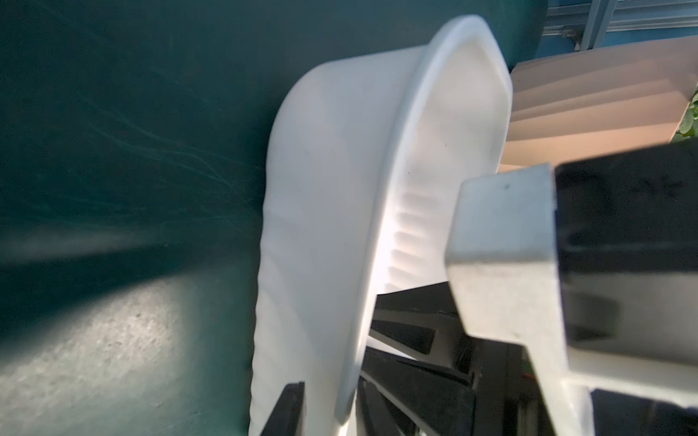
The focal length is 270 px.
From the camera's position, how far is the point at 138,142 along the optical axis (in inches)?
3.04

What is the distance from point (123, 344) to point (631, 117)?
0.484 metres

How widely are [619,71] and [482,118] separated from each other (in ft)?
1.065

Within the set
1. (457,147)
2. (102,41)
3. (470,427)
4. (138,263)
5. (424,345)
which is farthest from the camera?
(457,147)

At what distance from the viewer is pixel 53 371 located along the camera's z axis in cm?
7.5

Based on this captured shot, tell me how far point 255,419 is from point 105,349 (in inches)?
3.41

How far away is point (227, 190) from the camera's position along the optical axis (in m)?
0.105

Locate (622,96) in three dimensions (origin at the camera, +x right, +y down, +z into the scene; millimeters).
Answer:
(311, -130, 336)

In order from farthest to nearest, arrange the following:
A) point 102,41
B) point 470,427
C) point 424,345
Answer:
point 424,345 → point 470,427 → point 102,41

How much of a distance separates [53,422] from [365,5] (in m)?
0.196

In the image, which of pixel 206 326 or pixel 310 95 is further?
pixel 206 326

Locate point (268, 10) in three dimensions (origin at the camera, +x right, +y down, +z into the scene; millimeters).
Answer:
(-29, -69, 98)

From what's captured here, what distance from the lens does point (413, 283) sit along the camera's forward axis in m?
0.221

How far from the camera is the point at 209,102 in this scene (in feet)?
0.296

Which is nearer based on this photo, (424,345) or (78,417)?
(78,417)

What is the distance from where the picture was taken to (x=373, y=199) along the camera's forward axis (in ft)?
0.235

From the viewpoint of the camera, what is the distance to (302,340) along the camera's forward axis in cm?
9.5

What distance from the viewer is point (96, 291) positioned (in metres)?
0.078

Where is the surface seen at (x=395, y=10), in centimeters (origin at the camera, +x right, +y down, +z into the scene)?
(2.6, -10.9, 15.8)

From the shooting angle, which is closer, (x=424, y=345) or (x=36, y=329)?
(x=36, y=329)

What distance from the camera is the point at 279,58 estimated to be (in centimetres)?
10.7

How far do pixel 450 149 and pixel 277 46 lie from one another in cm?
12.2

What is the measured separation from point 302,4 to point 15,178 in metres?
0.104
